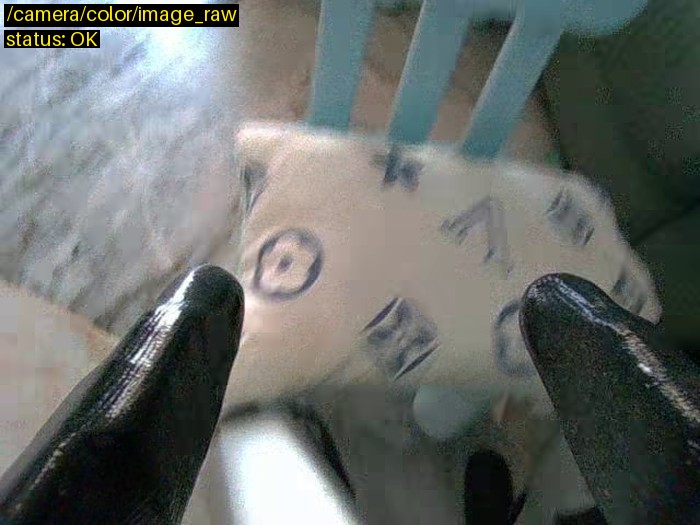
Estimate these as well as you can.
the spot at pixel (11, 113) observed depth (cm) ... 80
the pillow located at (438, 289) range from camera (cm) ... 35
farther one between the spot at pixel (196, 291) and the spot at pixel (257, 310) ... spot at pixel (257, 310)
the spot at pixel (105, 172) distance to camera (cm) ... 78
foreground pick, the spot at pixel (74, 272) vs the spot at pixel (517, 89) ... spot at pixel (517, 89)
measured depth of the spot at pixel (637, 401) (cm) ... 7
